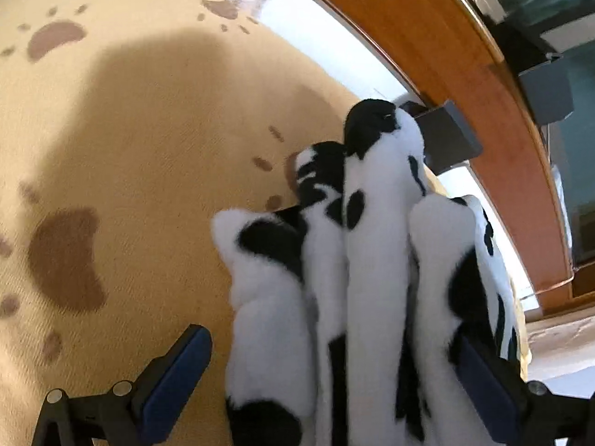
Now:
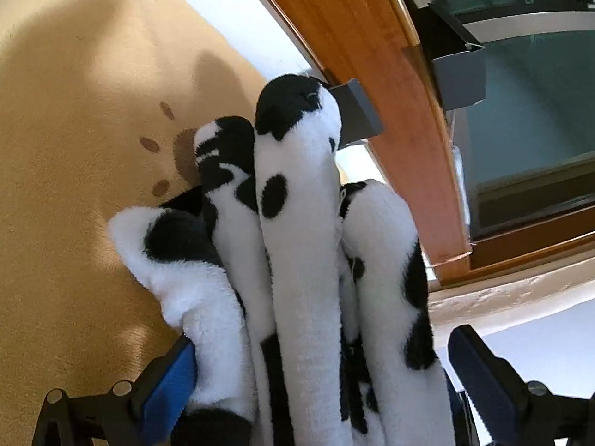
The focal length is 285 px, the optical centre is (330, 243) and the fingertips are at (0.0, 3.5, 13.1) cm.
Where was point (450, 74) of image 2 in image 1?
[537, 87]
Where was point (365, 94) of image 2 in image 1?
[461, 115]
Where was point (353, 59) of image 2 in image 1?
[445, 81]
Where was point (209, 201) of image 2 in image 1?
[302, 217]
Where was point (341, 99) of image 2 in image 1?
[439, 120]
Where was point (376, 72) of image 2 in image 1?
[468, 92]
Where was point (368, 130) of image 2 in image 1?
[468, 151]
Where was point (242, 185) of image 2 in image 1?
[333, 203]
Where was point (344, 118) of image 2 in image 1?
[430, 138]
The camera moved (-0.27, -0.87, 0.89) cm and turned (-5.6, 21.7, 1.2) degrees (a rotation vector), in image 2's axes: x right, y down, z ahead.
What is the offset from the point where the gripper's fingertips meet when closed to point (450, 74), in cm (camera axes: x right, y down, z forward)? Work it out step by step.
In image 1: (537, 87)
Lens distortion: too large to triangulate
Depth: about 24.0 cm
Right of the camera: about 12.6 cm
Down from the camera: about -17.7 cm
From the fingertips = (right, down, depth) - fingertips = (12.6, -17.7, 24.0) - (0.0, 3.5, 13.1) = (12.6, -21.2, 10.9) cm
Between the fingers? no
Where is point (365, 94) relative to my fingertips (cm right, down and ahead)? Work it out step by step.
In image 1: (461, 115)
Lens distortion: too large to triangulate
Depth: about 27.9 cm
Right of the camera: about 3.8 cm
Down from the camera: about -16.2 cm
From the fingertips = (right, down, depth) - fingertips = (3.8, -16.2, 27.9) - (0.0, 3.5, 13.1) = (3.8, -19.7, 14.8) cm
Between the fingers? no
